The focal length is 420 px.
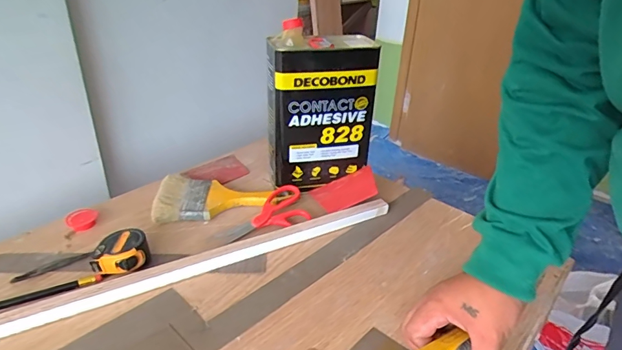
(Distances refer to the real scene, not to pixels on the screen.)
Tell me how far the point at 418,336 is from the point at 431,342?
0.045 feet

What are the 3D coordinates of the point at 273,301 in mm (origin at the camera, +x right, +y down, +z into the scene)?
(-45, 154, 511)

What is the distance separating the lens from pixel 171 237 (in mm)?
615

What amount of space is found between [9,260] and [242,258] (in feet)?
1.03

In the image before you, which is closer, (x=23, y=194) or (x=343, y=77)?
(x=343, y=77)

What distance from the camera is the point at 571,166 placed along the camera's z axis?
36.7 cm

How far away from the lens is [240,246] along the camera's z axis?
0.57 metres

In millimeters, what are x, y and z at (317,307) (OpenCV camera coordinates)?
(7, 160, 508)

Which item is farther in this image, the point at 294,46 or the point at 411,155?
the point at 411,155

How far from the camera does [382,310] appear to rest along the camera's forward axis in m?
0.50

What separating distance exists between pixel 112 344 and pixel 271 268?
204mm

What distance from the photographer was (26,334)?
46.2 centimetres

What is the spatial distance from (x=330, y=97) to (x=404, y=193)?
21.9 centimetres

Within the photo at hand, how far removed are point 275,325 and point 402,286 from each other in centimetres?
17.3

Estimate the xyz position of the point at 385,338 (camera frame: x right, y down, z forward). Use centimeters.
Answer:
(8.4, 18.3, 47.0)

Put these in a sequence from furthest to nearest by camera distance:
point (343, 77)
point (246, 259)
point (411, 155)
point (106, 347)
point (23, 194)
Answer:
point (411, 155)
point (23, 194)
point (343, 77)
point (246, 259)
point (106, 347)

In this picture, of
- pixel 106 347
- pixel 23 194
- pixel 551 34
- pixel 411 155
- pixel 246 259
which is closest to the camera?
pixel 551 34

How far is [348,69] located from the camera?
0.63m

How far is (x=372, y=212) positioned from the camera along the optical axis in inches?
26.04

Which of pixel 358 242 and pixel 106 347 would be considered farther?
pixel 358 242

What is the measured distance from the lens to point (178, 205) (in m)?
0.65

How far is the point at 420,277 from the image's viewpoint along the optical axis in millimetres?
556

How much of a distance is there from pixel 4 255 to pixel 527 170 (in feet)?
2.16
